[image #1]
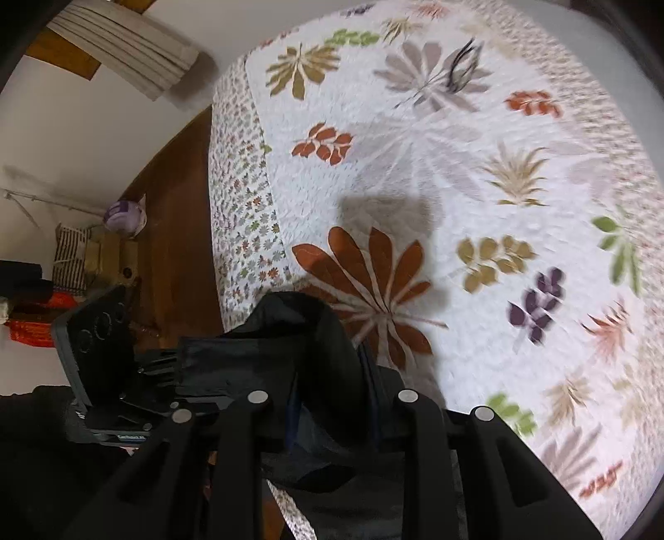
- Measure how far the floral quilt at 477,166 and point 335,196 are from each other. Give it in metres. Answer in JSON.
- {"estimate_m": 0.172}
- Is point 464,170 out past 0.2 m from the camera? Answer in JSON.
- {"estimate": true}
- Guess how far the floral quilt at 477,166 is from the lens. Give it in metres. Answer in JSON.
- {"estimate_m": 0.233}
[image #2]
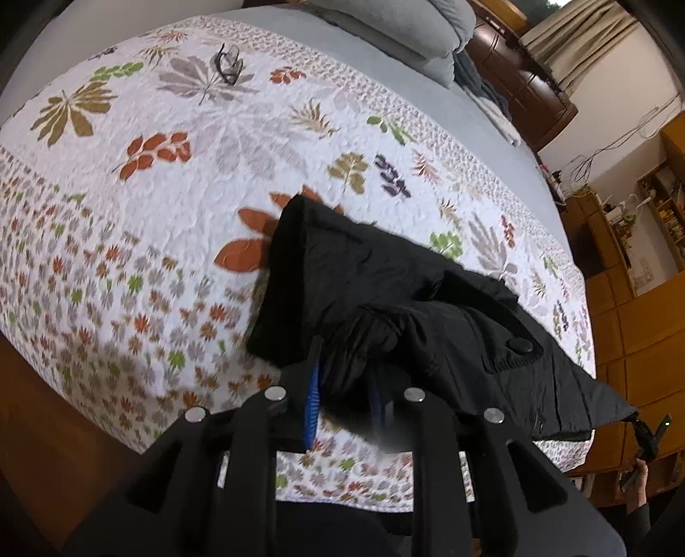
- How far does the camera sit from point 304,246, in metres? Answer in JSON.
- {"estimate_m": 0.182}
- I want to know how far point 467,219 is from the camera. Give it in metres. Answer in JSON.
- {"estimate_m": 0.454}
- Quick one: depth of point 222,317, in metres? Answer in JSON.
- {"estimate_m": 0.174}
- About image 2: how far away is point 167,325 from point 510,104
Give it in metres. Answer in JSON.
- {"estimate_m": 2.071}
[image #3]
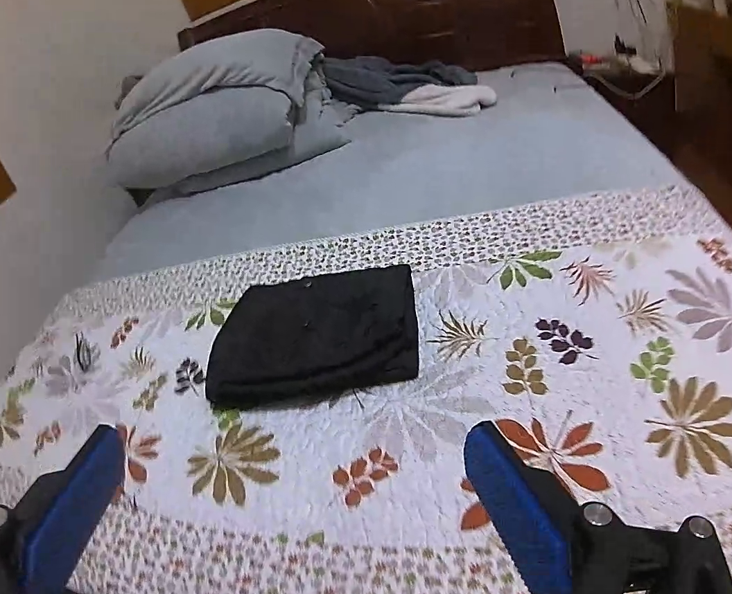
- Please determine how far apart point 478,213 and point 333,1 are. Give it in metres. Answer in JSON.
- {"estimate_m": 1.423}
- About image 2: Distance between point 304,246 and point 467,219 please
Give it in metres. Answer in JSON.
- {"estimate_m": 0.391}
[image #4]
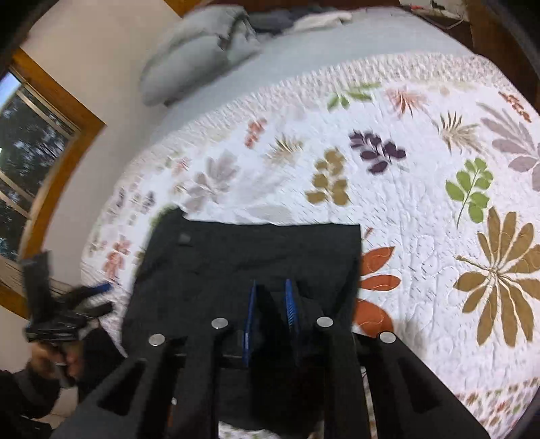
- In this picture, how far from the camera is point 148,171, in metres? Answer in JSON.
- {"estimate_m": 0.729}
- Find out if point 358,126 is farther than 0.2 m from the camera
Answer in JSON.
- {"estimate": true}
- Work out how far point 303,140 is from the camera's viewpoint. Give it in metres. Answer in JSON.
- {"estimate_m": 0.328}
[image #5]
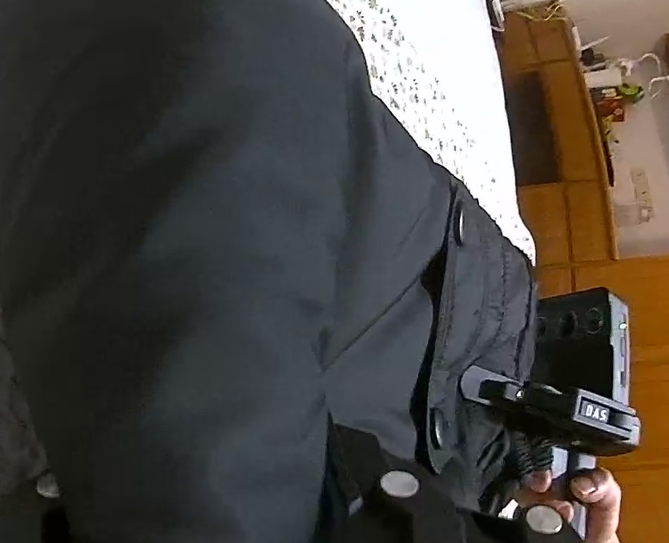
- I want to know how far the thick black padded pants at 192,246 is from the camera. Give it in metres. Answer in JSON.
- {"estimate_m": 0.081}
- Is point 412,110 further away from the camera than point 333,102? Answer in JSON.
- {"estimate": true}
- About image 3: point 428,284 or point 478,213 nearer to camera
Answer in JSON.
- {"estimate": "point 428,284"}
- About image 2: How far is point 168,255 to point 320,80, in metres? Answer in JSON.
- {"estimate_m": 0.442}
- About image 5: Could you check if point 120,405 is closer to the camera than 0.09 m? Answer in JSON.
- {"estimate": true}
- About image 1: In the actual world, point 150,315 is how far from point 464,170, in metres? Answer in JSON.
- {"estimate_m": 1.508}
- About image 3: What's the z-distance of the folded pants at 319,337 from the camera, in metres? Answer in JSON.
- {"estimate_m": 0.602}
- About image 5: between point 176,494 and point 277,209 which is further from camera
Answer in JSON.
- {"estimate": "point 277,209"}
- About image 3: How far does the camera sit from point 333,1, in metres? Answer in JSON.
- {"estimate_m": 1.576}
